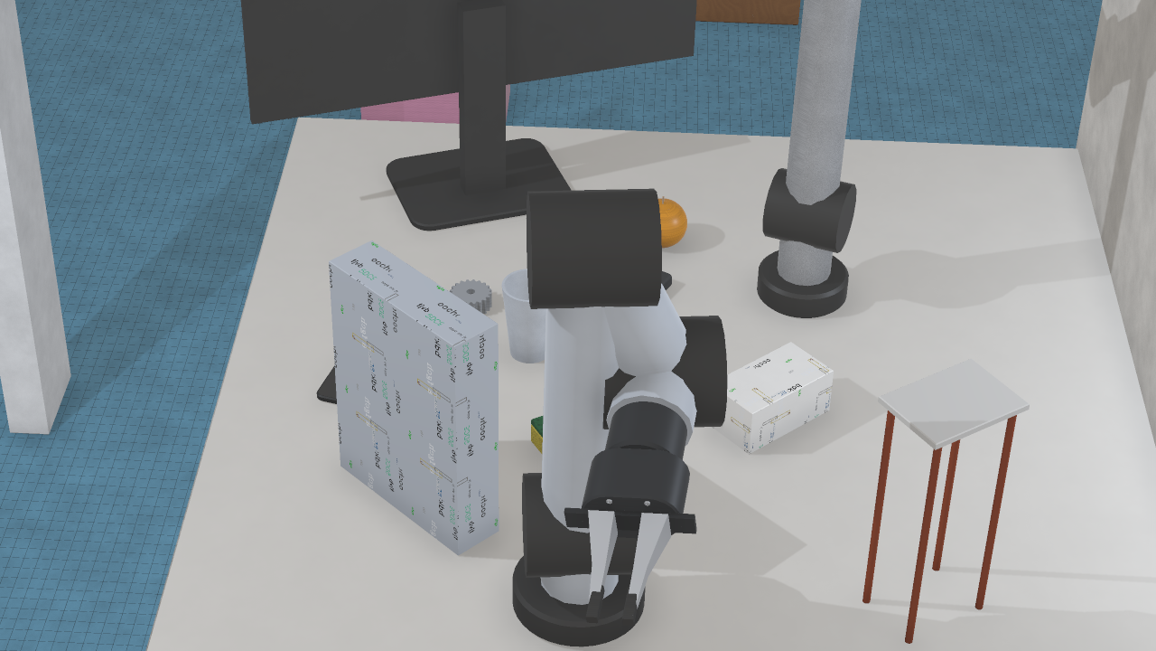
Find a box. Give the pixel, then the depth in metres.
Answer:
[775, 397], 2.457 metres

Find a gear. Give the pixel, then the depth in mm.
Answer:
(474, 294), 2670 mm

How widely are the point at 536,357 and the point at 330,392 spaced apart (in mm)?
248

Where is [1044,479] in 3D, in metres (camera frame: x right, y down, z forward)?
(0.520, 0.172, 2.443)

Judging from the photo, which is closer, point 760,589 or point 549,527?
point 549,527

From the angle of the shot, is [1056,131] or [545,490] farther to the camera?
[1056,131]

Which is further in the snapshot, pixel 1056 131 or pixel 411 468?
pixel 1056 131

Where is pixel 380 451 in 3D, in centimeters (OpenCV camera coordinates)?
(-21.2, 13.5, 235.6)

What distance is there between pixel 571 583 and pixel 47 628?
149.1 centimetres

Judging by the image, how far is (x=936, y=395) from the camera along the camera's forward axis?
6.966 feet

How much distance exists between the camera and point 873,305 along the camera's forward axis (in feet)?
8.872

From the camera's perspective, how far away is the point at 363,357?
2.301 metres

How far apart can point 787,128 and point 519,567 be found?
8.392ft

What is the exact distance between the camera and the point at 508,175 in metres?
2.907

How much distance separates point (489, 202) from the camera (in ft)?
9.361

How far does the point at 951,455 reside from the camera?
7.306 ft

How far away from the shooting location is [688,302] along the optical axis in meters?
2.701

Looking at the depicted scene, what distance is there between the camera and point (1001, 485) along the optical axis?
2.173m

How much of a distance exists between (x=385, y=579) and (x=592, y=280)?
0.538 m
